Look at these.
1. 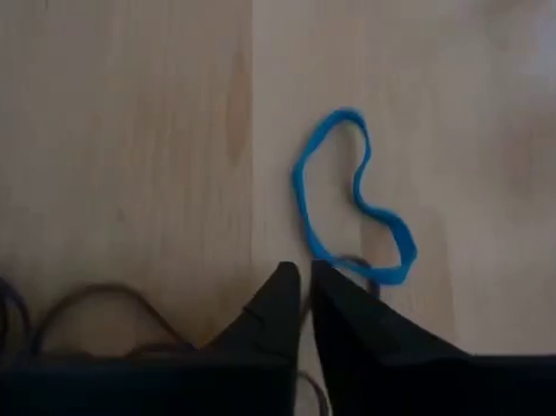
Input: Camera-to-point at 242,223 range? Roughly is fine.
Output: about 12 centimeters
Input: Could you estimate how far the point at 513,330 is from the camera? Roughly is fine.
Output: about 16 centimeters
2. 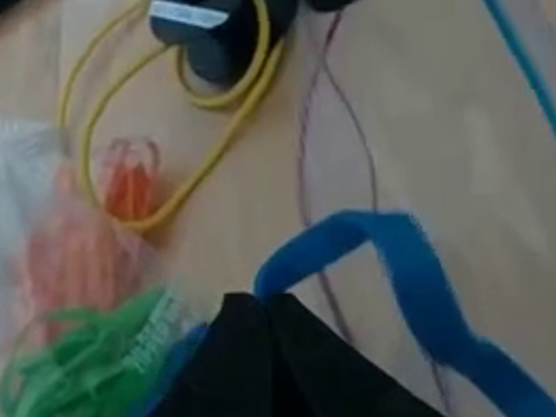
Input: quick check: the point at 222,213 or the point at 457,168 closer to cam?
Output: the point at 457,168
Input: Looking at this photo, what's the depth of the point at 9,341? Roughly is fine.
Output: about 30 centimeters
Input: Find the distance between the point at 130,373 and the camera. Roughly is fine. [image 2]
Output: about 28 centimeters
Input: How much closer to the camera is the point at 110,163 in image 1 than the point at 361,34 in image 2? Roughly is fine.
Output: 22 centimeters
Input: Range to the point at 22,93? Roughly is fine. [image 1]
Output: about 10 centimeters
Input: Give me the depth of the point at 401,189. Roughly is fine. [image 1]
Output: about 15 centimeters
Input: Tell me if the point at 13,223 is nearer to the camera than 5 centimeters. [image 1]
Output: no
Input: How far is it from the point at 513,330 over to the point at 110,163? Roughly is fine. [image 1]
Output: about 17 centimeters
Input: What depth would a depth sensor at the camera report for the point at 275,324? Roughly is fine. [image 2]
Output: about 9 centimeters
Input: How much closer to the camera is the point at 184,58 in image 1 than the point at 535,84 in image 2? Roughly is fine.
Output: 15 centimeters
